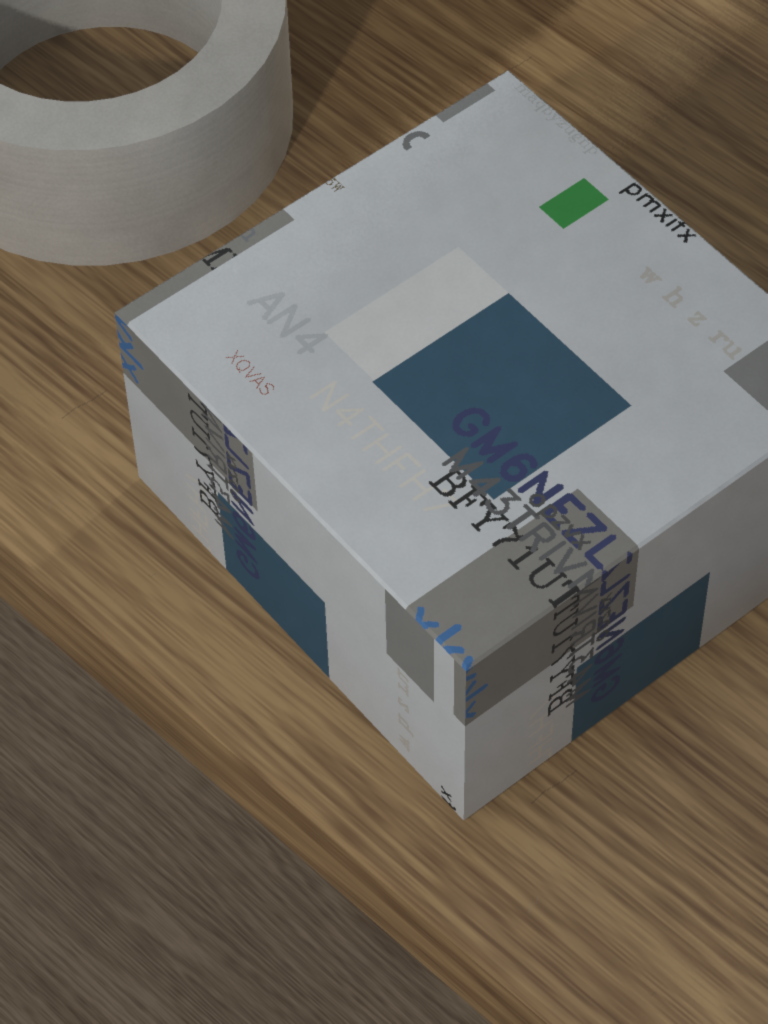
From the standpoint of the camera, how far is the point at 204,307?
69.8 cm

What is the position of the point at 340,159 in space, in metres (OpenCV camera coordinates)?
(-0.013, -0.102, 0.820)

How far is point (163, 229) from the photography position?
2.598 ft

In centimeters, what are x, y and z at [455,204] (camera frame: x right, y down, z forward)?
(1.8, -7.8, 71.6)

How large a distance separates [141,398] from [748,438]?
0.156 metres

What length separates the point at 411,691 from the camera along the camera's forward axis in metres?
0.673

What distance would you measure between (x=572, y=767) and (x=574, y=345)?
0.345ft

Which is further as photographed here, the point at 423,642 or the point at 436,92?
the point at 436,92

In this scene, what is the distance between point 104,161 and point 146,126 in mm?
15

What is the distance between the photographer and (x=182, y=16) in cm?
83.8

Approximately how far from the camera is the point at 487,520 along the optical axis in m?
0.660

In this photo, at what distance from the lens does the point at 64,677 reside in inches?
71.32

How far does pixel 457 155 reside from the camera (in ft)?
2.379

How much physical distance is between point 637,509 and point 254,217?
19.5 centimetres

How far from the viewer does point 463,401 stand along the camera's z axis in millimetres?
680

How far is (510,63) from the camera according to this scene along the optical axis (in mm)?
841

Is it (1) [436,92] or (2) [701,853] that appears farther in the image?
(1) [436,92]

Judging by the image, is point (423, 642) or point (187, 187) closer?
point (423, 642)

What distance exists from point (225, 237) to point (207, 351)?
12.1 cm

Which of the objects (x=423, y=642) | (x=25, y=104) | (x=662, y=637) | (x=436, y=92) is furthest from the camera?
(x=436, y=92)

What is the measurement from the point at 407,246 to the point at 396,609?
4.15 inches

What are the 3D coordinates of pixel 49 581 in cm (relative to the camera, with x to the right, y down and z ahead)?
(-8.7, 1.8, 73.7)

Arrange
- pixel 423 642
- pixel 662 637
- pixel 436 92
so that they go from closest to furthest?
pixel 423 642, pixel 662 637, pixel 436 92
